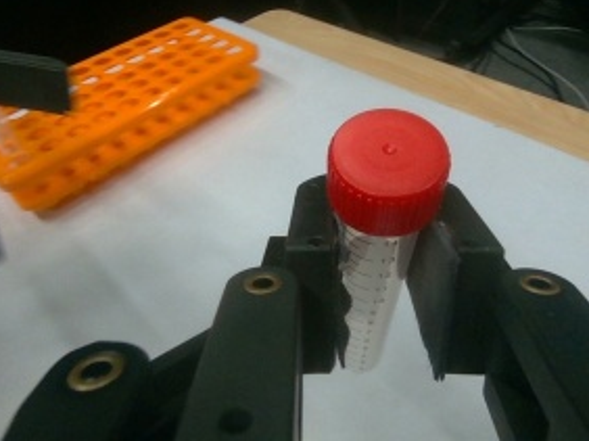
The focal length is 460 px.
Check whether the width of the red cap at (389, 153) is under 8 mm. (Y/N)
N
